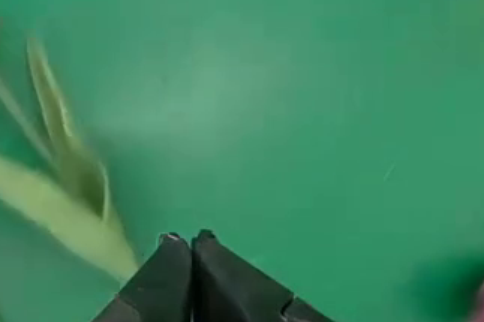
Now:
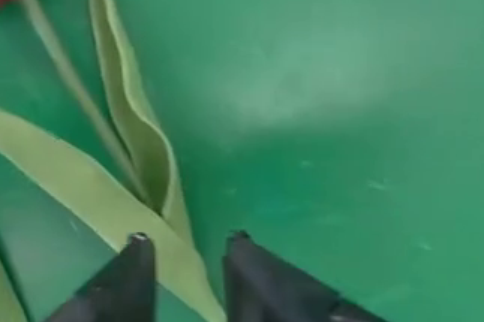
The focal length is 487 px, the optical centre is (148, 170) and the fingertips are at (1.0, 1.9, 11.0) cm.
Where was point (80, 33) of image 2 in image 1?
[24, 89]
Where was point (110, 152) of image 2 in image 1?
[56, 174]
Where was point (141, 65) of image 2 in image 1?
[73, 107]
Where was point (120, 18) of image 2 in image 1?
[54, 75]
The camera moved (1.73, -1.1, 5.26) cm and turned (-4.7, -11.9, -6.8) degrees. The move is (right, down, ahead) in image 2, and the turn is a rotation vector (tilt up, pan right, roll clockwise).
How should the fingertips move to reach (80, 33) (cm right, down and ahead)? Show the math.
Same point in image 1: (24, 89)
Lens distortion: small
Corrected for the turn = (24, 89) rotated by (4.7, 11.9, 6.8) degrees = (139, 42)
Disparity in x = 139 - 80 = 59 px
Pixels from centre = 139 - 148 = -9 px
Depth = (focal length * move right - pixels from centre * move ahead) / disparity = (487 * 1.73 - (-9) * 5.26) / 59 = (842.51 - (-47.34)) / 59 = 889.85 / 59 = 15.1 cm
Right of the camera = (x - centre x) * depth / focal length = (80 - 148) * 15.1 / 487 = -2.1 cm
Down from the camera = (y - centre y) * depth / focal length = (33 - 170) * 15.1 / 487 = -4.2 cm
From the fingertips = (right, down, depth) - fingertips = (-2.1, -4.2, 15.1) - (1.0, 1.9, 11.0) = (-3.1, -6.1, 4.1) cm
Between the fingers? no
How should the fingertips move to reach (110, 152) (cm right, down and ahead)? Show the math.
Same point in image 1: (56, 174)
Lens distortion: small
Corrected for the turn = (56, 174) rotated by (4.7, 11.9, 6.8) degrees = (160, 129)
Disparity in x = 160 - 110 = 50 px
Pixels from centre = 160 - 148 = 12 px
Depth = (focal length * move right - pixels from centre * move ahead) / disparity = (487 * 1.73 - 12 * 5.26) / 50 = (842.51 - 63.12) / 50 = 779.39 / 50 = 15.6 cm
Right of the camera = (x - centre x) * depth / focal length = (110 - 148) * 15.6 / 487 = -1.2 cm
Down from the camera = (y - centre y) * depth / focal length = (152 - 170) * 15.6 / 487 = -0.6 cm
From the fingertips = (right, down, depth) - fingertips = (-1.2, -0.6, 15.6) - (1.0, 1.9, 11.0) = (-2.2, -2.5, 4.6) cm
Between the fingers? no
